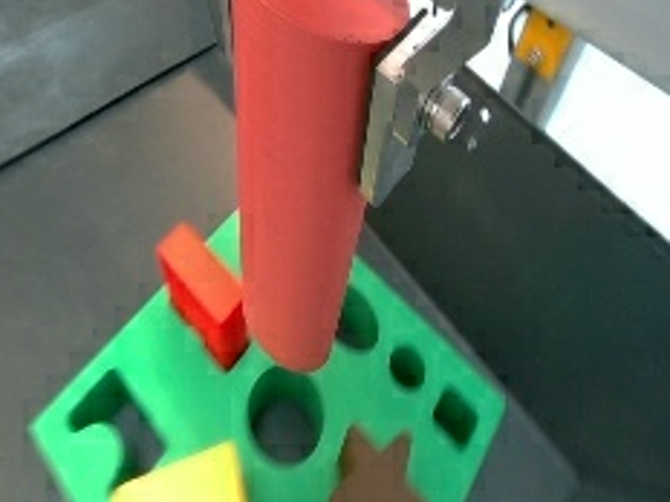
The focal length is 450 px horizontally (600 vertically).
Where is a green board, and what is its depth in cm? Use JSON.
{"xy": [382, 388], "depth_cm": 31.5}
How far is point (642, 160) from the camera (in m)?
0.350
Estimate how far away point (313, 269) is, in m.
0.171
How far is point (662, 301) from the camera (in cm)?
27.6
